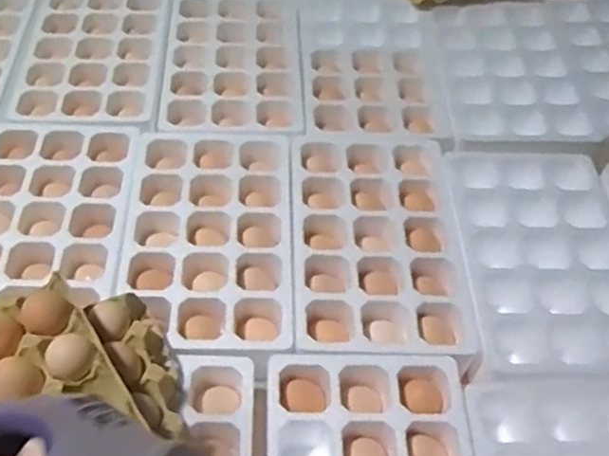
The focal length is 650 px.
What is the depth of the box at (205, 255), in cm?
74.2
